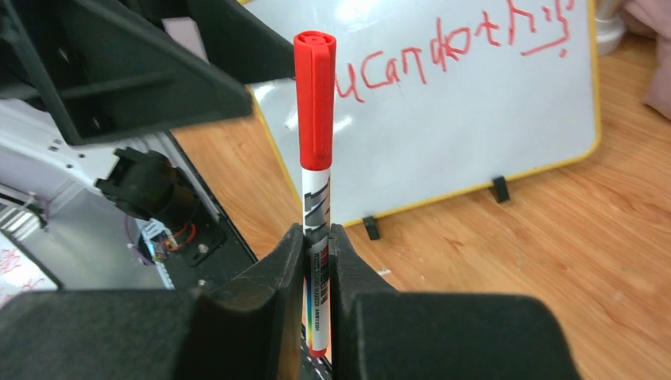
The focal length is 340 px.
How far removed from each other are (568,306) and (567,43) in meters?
0.26

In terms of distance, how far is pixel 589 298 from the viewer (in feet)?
1.11

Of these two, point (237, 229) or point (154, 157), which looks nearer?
point (154, 157)

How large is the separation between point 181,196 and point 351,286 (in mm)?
490

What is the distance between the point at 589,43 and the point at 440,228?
9.58 inches

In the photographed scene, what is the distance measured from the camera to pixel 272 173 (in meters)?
0.55

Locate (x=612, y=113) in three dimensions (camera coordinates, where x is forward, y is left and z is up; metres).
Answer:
(0.416, -0.346, 0.092)

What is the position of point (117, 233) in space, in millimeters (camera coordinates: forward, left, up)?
(599, 381, -80)

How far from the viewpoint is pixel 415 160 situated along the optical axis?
0.39 metres

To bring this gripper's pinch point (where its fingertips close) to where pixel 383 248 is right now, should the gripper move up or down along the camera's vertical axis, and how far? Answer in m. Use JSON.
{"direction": "down", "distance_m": 0.057}

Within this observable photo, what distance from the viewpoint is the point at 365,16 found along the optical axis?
0.34 meters

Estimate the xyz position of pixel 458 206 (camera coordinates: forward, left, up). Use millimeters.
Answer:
(425, -158, -23)

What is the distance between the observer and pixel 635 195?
367mm

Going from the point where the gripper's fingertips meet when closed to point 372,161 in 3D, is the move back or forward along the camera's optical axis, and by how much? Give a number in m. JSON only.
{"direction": "forward", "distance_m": 0.247}

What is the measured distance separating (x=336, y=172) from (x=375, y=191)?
0.172 feet

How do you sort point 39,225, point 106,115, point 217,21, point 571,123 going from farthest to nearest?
point 39,225 > point 571,123 > point 217,21 > point 106,115

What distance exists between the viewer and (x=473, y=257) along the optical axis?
392 mm

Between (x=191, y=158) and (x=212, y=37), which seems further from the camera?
(x=191, y=158)

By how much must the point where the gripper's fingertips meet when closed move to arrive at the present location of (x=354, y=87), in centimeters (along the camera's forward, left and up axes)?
(21.4, -3.0, 12.7)

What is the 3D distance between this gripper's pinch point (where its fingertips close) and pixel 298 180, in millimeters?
266

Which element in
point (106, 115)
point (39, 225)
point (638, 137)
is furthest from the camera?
point (39, 225)

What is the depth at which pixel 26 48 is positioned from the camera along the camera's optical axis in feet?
0.44

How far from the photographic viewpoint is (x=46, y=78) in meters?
0.14

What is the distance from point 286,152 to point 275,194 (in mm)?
143

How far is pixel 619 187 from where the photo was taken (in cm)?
37.7

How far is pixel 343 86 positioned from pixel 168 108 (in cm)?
23.8

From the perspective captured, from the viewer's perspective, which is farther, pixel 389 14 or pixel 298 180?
pixel 298 180
